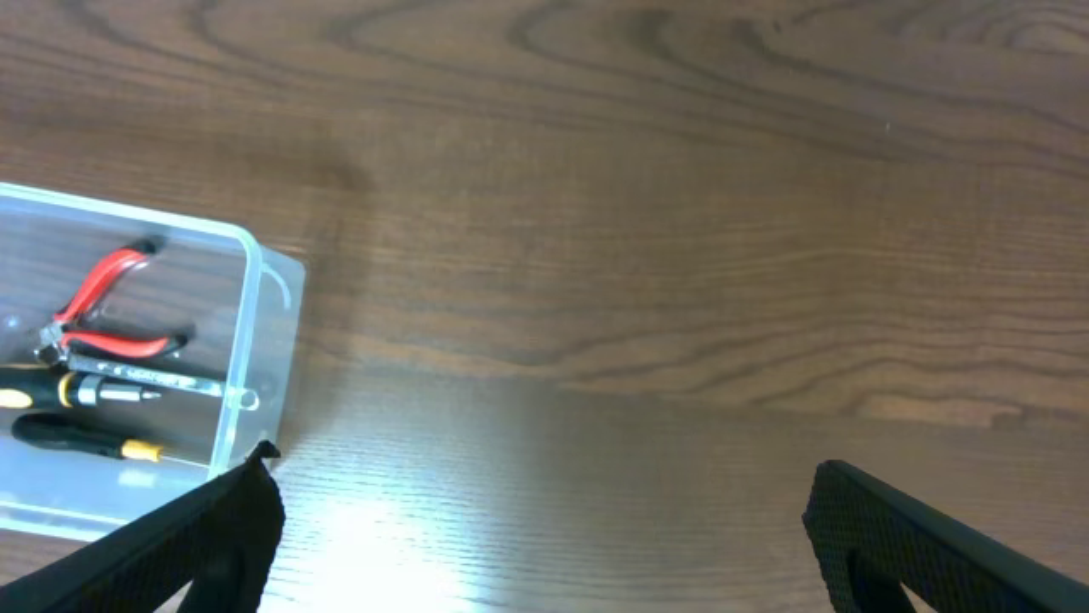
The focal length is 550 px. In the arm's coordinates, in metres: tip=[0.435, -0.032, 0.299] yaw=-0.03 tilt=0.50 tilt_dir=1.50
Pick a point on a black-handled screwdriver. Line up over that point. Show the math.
Black-handled screwdriver: pixel (46, 431)
Spot straight below the gripper: (533, 382)
Offset right in the image ≈ -0.337 m
Offset up in the image ≈ -0.034 m
Image right, in the arm's axes = (cos(yaw), sin(yaw)) = (cos(-0.03), sin(-0.03)) = (1.000, -0.030)
Image up, in the arm's axes = (-sin(yaw), cos(yaw)) = (0.030, 1.000)
Move = offset right × image right + offset up × image up = -0.337 × (1.000, -0.030) + (-0.034) × (0.030, 1.000) = (-0.338, -0.024) m
New position = tip + move = (0.435, -0.032) + (-0.338, -0.024) = (0.097, -0.056) m
Distance to move = √((-0.338)² + (-0.024)²) = 0.339 m
Lined up already (within 0.02 m)? 0.339 ≥ 0.02, so no
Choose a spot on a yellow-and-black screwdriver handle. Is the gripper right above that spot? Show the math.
Yellow-and-black screwdriver handle: pixel (36, 389)
Spot straight below the gripper: (533, 382)
Offset right in the image ≈ -0.342 m
Offset up in the image ≈ -0.004 m
Image right, in the arm's axes = (cos(yaw), sin(yaw)) = (cos(-0.03), sin(-0.03)) = (1.000, -0.030)
Image up, in the arm's axes = (-sin(yaw), cos(yaw)) = (0.030, 1.000)
Move = offset right × image right + offset up × image up = -0.342 × (1.000, -0.030) + (-0.004) × (0.030, 1.000) = (-0.342, 0.006) m
New position = tip + move = (0.435, -0.032) + (-0.342, 0.006) = (0.093, -0.026) m
Distance to move = √((-0.342)² + 0.006²) = 0.342 m
Lined up (within 0.02 m)? 0.342 ≥ 0.02, so no
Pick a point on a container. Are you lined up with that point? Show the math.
Container: pixel (216, 288)
Spot straight below the gripper: (533, 382)
Offset right in the image ≈ -0.234 m
Offset up in the image ≈ 0.067 m
Image right, in the arm's axes = (cos(yaw), sin(yaw)) = (cos(-0.03), sin(-0.03)) = (1.000, -0.030)
Image up, in the arm's axes = (-sin(yaw), cos(yaw)) = (0.030, 1.000)
Move = offset right × image right + offset up × image up = -0.234 × (1.000, -0.030) + 0.067 × (0.030, 1.000) = (-0.232, 0.074) m
New position = tip + move = (0.435, -0.032) + (-0.232, 0.074) = (0.203, 0.042) m
Distance to move = √((-0.232)² + 0.074²) = 0.244 m
Lined up (within 0.02 m)? 0.244 ≥ 0.02, so no
